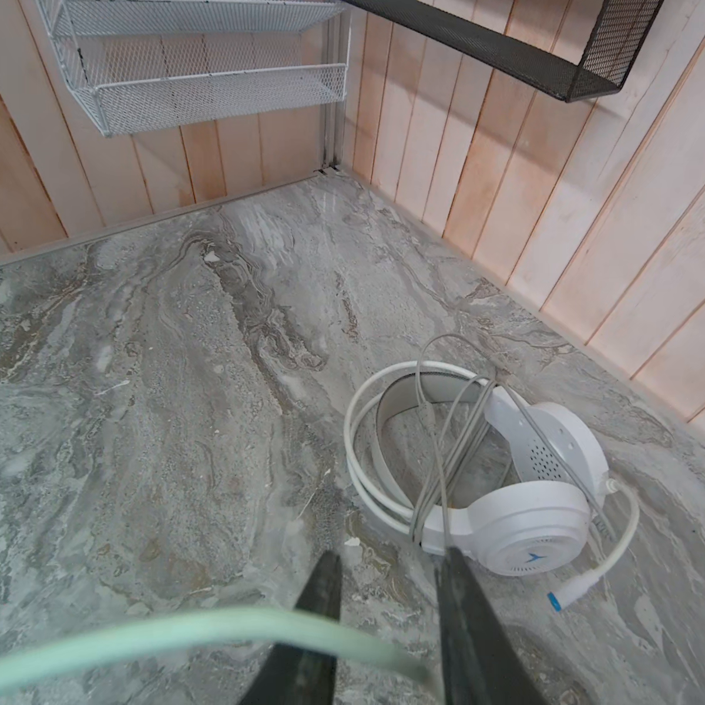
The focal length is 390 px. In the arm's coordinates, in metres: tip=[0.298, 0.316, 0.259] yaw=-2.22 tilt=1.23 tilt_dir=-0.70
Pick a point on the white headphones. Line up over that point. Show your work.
White headphones: pixel (524, 519)
Where the gripper would land: (335, 684)
Error right in the picture ≈ 0.119 m
Error up in the picture ≈ 0.076 m
Picture right, in the arm's axes = (cos(yaw), sin(yaw)) = (cos(-2.22), sin(-2.22)) = (-0.605, -0.797)
Picture up, in the arm's axes = (-sin(yaw), cos(yaw)) = (0.797, -0.605)
Move = error right · picture right + error up · picture up = 0.119 · (-0.605, -0.797) + 0.076 · (0.797, -0.605) = (-0.011, -0.141) m
Target = tip + move = (0.298, 0.316) + (-0.011, -0.141) = (0.287, 0.175) m
Length of the move = √((-0.011)² + (-0.141)²) = 0.141 m
Lined up to begin with (within 0.02 m)? 0.141 ≥ 0.02, so no
